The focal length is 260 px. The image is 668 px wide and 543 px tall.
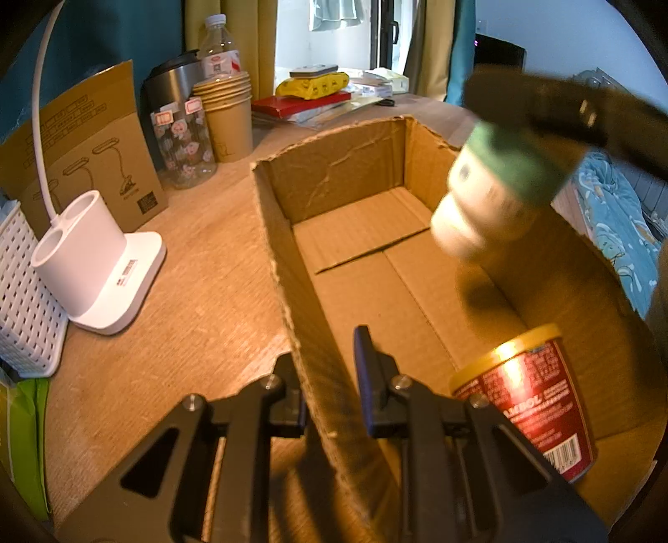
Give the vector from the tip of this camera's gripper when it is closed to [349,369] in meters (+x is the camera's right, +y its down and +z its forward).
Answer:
(0.009, 0.017, -0.005)

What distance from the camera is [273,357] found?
0.441 ft

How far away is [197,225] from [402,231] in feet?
0.597

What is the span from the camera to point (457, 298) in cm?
14.6

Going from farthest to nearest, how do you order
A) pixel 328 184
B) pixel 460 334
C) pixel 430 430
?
pixel 328 184
pixel 460 334
pixel 430 430

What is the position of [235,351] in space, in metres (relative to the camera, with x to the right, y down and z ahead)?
(-0.056, 0.047, 0.136)

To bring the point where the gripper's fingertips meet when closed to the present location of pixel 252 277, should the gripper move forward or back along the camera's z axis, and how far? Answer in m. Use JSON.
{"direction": "forward", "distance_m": 0.042}

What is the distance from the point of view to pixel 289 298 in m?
0.089

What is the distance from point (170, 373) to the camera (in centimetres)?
12.3

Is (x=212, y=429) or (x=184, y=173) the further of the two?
(x=184, y=173)

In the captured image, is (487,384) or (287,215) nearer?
(487,384)

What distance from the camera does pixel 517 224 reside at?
77mm

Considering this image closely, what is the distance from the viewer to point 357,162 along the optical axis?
183mm

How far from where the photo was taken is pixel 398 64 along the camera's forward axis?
91.2cm

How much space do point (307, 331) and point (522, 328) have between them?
0.440ft

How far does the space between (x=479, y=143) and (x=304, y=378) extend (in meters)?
0.096

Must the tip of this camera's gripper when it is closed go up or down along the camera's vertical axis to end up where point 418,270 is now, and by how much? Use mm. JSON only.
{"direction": "up", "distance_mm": 35}

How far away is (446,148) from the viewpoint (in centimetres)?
14.6

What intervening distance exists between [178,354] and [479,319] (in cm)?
18.7

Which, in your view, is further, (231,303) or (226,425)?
(231,303)

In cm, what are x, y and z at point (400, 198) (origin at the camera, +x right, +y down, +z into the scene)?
(5.7, -6.0, 20.4)

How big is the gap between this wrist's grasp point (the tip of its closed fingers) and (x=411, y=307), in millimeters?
52

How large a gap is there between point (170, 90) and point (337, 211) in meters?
0.286

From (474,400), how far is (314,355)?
5.6 cm

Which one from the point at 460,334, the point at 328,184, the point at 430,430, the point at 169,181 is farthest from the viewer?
the point at 169,181

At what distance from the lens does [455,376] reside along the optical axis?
8.9 centimetres

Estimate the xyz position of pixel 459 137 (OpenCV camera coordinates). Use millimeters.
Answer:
(217, -225, 356)
